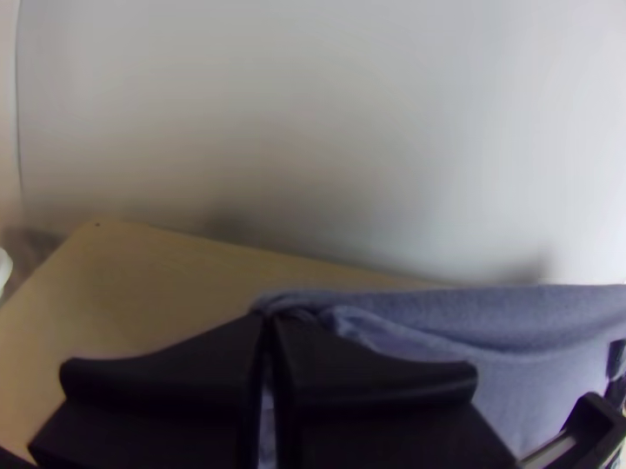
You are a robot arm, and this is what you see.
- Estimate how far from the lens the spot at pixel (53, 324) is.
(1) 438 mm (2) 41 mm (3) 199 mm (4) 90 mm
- 3
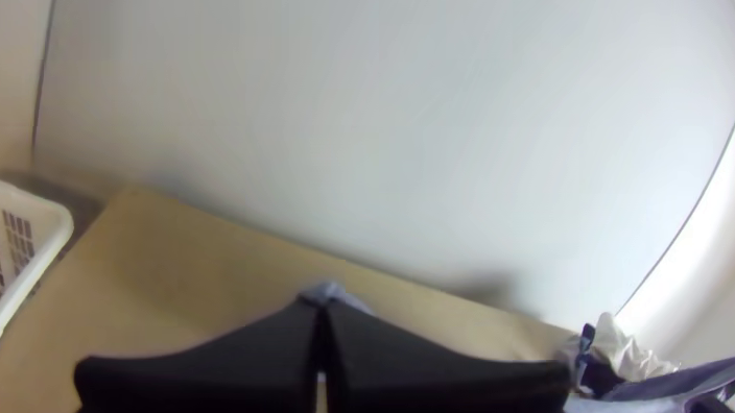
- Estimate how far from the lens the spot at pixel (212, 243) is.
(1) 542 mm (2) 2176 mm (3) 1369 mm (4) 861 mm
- 1
